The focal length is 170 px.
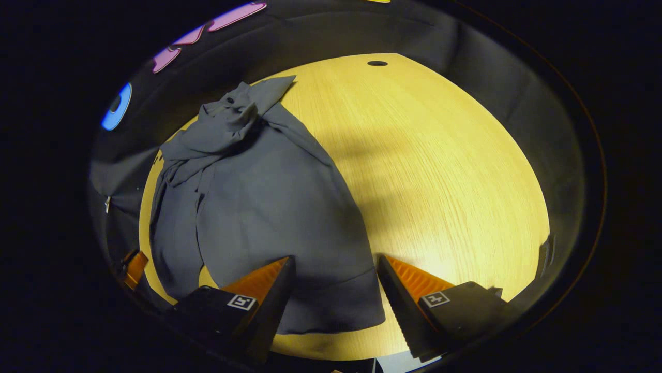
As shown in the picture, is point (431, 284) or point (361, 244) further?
point (361, 244)

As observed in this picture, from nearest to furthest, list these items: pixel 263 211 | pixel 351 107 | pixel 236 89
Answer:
pixel 263 211, pixel 351 107, pixel 236 89

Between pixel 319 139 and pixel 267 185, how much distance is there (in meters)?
0.10

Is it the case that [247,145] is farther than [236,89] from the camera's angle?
No

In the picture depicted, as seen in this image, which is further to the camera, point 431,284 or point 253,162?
point 253,162

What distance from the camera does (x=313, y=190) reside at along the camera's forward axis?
172 mm

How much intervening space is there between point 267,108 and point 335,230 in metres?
0.26

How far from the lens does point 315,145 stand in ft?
0.65

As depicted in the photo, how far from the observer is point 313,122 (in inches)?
9.06

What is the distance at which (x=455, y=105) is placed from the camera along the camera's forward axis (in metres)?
0.19

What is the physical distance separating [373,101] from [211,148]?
0.28 m

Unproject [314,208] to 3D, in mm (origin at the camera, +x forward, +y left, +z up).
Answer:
(163, 17, -20)

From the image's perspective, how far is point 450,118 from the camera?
178 millimetres

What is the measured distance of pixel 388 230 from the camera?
0.14 m

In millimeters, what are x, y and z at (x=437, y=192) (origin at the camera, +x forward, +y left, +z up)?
(146, -108, -3)

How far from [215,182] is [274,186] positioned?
12.1 centimetres

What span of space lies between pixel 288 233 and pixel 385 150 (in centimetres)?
14.8

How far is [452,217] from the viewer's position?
5.18 inches

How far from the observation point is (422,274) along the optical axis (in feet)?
0.31

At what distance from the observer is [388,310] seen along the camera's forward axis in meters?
0.11

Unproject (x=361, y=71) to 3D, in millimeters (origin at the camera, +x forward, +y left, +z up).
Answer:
(285, -69, 315)

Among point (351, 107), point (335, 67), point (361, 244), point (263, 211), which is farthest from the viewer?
point (335, 67)

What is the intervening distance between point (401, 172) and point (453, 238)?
0.316 ft
